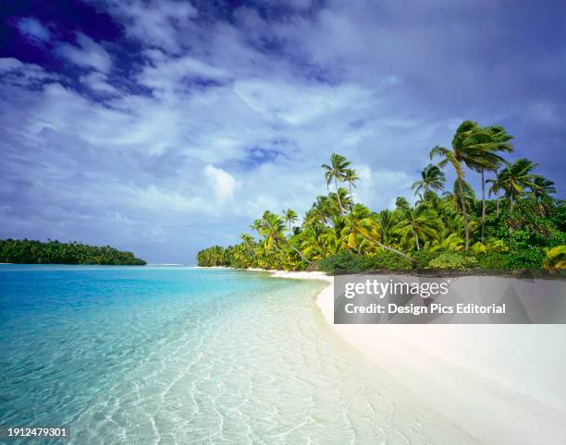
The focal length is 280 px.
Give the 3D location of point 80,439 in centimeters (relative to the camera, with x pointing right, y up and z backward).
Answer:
(-272, -293, -383)

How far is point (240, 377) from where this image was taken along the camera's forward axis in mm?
5816

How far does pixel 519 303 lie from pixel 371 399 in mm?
8951

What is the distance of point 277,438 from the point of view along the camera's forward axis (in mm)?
3781

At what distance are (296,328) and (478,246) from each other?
16.7 meters

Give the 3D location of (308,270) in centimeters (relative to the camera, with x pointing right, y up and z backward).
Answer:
(401, -751, -4494)

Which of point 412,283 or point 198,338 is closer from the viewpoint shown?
point 198,338

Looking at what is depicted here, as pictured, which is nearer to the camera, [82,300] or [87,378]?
[87,378]

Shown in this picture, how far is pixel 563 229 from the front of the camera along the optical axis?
22.1 metres

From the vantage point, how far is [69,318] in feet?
37.1

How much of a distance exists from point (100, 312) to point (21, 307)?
13.9ft

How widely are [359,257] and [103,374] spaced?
26.5 meters

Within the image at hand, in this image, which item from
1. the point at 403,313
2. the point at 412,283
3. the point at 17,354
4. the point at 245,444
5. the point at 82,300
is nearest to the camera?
the point at 245,444

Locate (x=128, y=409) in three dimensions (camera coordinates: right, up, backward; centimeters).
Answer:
(-251, -303, -461)

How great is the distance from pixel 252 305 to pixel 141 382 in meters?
9.70

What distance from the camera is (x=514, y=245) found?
18.0 meters

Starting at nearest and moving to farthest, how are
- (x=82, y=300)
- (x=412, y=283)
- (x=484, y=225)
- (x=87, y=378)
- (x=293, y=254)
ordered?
(x=87, y=378)
(x=412, y=283)
(x=82, y=300)
(x=484, y=225)
(x=293, y=254)

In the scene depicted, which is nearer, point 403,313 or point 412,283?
point 403,313

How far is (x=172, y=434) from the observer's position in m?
3.92

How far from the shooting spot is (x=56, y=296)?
18094 mm

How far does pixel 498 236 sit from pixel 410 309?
15.1 m

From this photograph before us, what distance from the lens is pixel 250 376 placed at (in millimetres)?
5863

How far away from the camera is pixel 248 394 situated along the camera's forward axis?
5055 mm
